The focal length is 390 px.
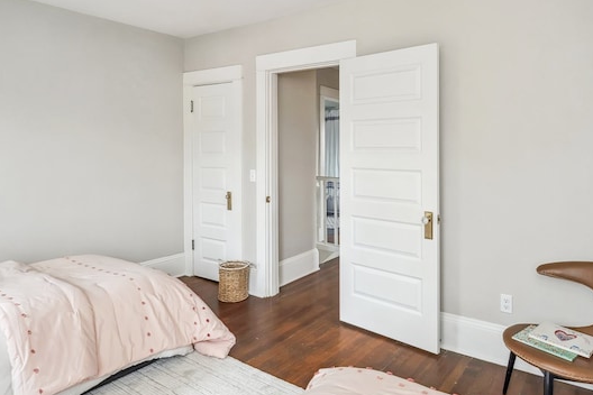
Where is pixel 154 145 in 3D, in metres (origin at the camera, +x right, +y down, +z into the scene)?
(-1.45, -0.54, 4.13)

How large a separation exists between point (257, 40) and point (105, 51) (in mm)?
1397

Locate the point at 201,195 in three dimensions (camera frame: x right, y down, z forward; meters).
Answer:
(-1.01, -0.02, 4.30)

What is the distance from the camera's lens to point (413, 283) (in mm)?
2744

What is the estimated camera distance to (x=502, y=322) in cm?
252

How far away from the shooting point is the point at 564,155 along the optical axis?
87.8 inches

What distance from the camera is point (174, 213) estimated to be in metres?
4.37

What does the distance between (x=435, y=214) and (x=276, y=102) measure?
74.9 inches

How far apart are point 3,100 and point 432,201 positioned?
10.8 ft

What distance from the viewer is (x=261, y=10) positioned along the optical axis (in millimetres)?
3294

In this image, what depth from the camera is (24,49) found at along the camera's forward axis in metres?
3.21

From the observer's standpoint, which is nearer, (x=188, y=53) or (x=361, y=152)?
(x=361, y=152)

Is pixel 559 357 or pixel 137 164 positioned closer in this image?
pixel 559 357

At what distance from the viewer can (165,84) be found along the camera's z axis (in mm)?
4164

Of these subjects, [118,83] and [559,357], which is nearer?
[559,357]

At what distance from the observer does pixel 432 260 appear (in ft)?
8.63

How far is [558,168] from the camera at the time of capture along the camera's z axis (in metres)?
2.26

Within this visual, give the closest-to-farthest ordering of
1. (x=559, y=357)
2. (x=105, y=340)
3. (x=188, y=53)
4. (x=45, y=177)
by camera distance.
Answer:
1. (x=559, y=357)
2. (x=105, y=340)
3. (x=45, y=177)
4. (x=188, y=53)

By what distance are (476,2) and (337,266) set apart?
10.6 feet

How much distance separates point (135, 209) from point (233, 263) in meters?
1.12

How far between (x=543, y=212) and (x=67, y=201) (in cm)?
370

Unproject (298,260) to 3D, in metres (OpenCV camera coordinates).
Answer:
(0.03, 0.69, 4.34)

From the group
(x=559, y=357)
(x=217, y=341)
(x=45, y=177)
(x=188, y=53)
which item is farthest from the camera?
(x=188, y=53)
